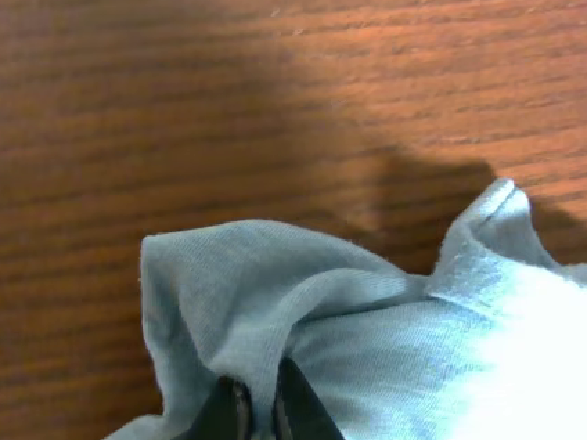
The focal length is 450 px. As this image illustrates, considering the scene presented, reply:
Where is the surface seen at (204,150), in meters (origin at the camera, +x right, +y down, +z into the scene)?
(-0.021, -0.016, 0.104)

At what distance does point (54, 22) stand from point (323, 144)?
0.07 meters

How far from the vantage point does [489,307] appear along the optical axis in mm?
108

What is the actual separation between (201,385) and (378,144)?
0.231ft

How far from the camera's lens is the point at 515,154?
0.395 ft

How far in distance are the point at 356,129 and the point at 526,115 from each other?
4.7cm

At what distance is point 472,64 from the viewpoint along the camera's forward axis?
11.9 centimetres

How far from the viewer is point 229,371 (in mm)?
86

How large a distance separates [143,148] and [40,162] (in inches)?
0.89

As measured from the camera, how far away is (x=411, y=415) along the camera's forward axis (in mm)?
107

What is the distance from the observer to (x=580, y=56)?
12.6cm

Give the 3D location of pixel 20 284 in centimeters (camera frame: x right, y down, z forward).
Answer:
(-6.0, 1.4, 9.4)

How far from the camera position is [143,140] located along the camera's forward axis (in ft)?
0.33

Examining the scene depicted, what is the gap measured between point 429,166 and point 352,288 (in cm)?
3.8

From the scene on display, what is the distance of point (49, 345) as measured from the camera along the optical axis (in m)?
0.09

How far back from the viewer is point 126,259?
0.10 meters

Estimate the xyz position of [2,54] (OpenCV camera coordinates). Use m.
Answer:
(-0.065, -0.037, 0.096)

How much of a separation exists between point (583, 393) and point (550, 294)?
0.03 meters

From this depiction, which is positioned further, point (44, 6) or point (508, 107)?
point (508, 107)

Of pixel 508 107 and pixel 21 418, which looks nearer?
pixel 21 418

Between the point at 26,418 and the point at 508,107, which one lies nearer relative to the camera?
the point at 26,418
